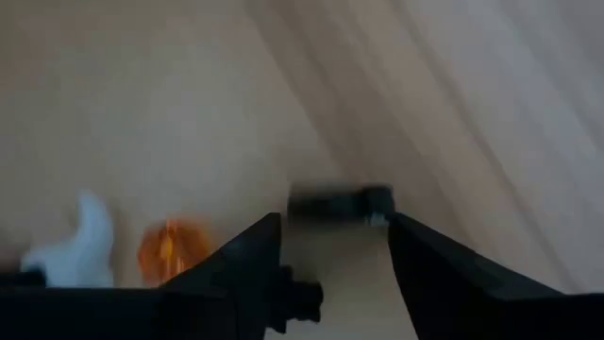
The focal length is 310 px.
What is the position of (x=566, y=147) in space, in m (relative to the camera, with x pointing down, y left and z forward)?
(-0.009, -0.100, 0.116)

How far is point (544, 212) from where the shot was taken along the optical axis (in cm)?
11.4

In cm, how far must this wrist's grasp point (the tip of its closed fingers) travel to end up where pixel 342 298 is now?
2.8

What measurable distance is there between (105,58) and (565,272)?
0.188 m

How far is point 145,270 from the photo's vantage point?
10.5 cm

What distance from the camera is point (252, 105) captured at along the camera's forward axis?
11.2cm

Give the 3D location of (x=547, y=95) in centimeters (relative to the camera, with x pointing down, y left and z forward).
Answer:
(-2.9, -9.4, 11.6)

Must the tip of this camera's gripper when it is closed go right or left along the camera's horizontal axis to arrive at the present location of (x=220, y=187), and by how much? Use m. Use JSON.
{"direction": "left", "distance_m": 0.041}

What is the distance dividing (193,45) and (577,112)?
147 mm

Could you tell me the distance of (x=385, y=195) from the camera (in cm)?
10.7

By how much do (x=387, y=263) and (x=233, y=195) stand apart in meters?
0.061

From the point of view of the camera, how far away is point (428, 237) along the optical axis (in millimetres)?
82

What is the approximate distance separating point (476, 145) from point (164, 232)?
0.385 ft

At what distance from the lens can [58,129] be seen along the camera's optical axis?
0.109 meters

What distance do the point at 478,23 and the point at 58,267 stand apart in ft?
0.563

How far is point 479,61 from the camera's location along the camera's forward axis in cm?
11.5

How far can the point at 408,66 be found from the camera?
11.4 cm

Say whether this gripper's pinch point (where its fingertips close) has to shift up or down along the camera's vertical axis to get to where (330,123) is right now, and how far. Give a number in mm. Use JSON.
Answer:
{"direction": "up", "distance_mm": 36}

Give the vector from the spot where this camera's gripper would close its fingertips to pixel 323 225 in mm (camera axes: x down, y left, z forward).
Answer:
(1, 3, 2)

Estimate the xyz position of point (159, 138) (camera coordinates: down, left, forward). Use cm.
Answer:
(-1.2, 5.2, 11.0)

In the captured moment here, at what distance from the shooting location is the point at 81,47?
11.0 cm

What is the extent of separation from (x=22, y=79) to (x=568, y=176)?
0.205 metres
